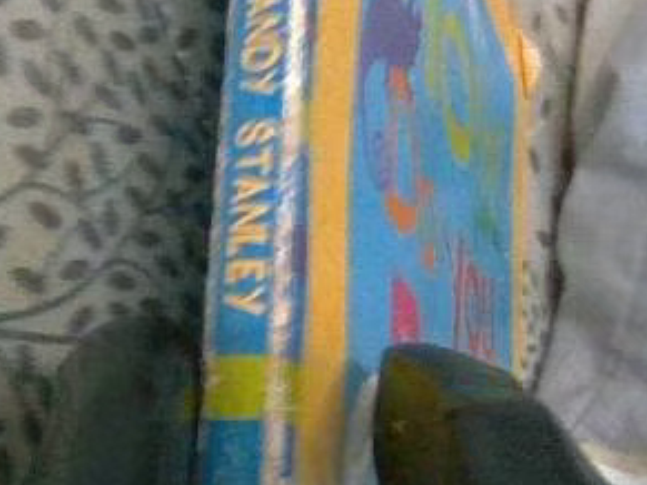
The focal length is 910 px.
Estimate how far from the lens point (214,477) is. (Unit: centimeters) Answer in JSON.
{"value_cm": 8.3}

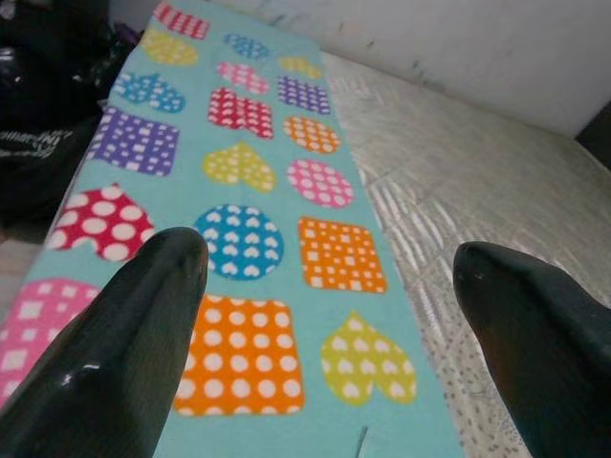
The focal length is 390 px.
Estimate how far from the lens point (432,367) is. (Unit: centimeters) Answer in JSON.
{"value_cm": 50.4}

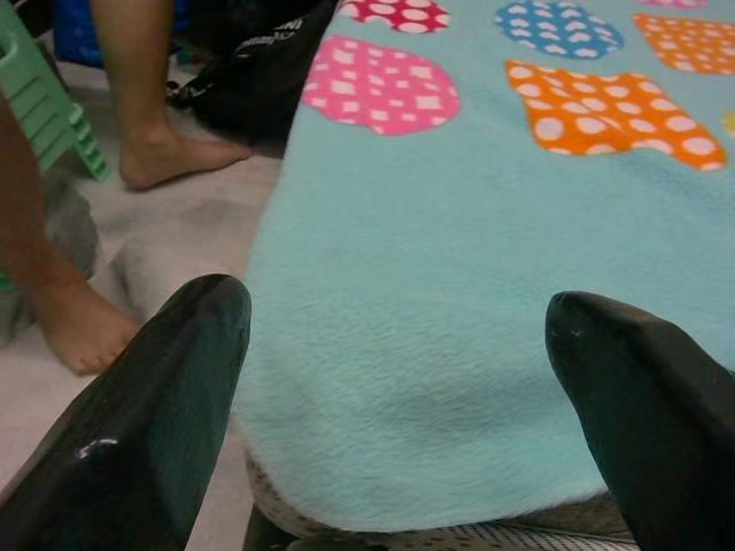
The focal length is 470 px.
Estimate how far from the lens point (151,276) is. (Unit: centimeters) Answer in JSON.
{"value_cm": 75.1}

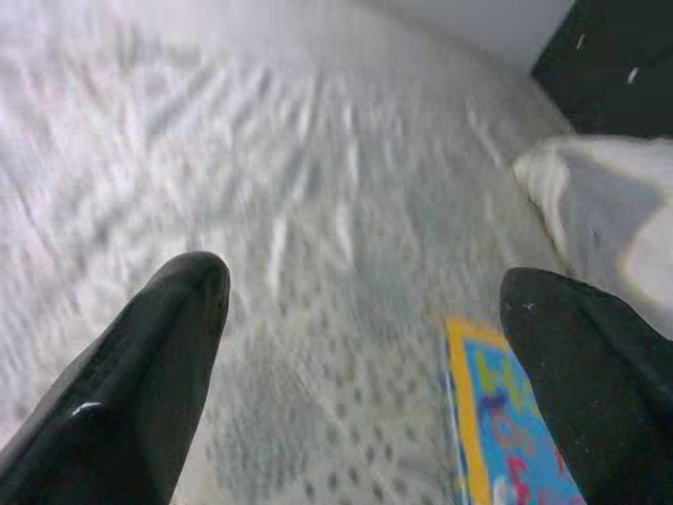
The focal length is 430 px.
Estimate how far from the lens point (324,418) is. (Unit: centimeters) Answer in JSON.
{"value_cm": 25.7}

